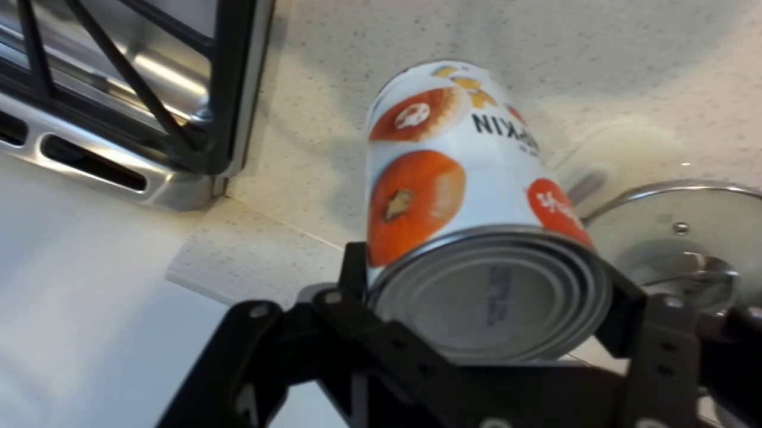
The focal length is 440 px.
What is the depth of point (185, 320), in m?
0.383
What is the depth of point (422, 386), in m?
0.080
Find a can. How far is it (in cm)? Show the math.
Pixel: (488, 277)
Endpoints: (367, 278), (550, 175)
Apparent span = √((550 - 367)² + (278 - 175)²) = 210 px
True span ≈ 6.4 cm
Depth = focal length · true span / apparent span = 440 · 6.4 / 210 = 13.4 cm
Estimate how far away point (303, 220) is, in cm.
45.4
